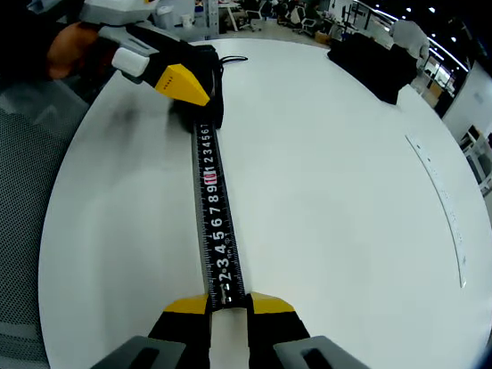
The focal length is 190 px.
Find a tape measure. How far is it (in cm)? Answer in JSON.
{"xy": [217, 241], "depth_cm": 13.2}
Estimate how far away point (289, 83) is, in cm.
25.2
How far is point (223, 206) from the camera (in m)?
0.142
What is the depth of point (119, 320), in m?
0.116
